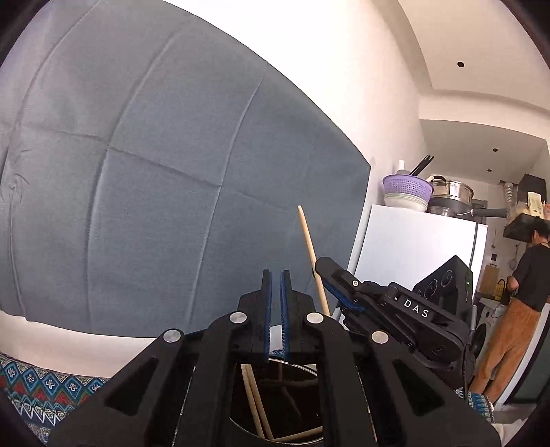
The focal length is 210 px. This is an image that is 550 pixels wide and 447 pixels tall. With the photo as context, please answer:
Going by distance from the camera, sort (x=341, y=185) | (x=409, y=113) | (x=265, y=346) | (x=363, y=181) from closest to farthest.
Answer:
(x=265, y=346)
(x=341, y=185)
(x=363, y=181)
(x=409, y=113)

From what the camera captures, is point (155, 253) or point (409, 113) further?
point (409, 113)

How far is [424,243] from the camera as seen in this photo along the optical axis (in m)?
0.643

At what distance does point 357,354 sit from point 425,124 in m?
2.394

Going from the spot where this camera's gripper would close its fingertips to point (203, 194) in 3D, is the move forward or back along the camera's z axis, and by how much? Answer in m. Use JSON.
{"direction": "forward", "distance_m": 0.213}

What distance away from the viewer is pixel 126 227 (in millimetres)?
261

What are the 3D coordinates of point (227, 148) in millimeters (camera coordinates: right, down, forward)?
(-84, -136, 357)

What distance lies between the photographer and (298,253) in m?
0.543

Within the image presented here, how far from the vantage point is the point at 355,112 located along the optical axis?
644 mm

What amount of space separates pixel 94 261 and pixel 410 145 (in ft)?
5.765

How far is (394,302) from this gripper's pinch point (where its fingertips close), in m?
0.092

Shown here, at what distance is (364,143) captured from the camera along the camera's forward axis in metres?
0.721

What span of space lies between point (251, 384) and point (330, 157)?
22.62 inches

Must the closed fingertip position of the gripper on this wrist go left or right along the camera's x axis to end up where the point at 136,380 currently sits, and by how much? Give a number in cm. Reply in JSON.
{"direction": "left", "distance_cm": 4.3}

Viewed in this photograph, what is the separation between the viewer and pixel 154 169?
0.912 ft

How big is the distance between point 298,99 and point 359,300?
47.1 cm

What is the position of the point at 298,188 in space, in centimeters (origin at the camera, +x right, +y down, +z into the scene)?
(5.8, -8.5, 50.1)

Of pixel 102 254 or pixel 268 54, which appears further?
pixel 268 54

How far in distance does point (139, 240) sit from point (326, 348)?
1.023 ft

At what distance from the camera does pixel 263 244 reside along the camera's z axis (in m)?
0.455

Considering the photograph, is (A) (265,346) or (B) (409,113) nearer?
(A) (265,346)

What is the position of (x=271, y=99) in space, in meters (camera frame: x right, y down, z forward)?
(-0.006, -0.268, 0.399)

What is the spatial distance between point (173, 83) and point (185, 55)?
64 mm

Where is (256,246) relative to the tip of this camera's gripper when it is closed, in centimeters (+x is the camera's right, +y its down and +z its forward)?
(-3.7, 1.2, 31.2)

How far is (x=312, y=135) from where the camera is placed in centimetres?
50.7

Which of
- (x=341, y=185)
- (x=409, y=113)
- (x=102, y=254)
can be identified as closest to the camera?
(x=102, y=254)

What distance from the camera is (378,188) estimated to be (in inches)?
34.42
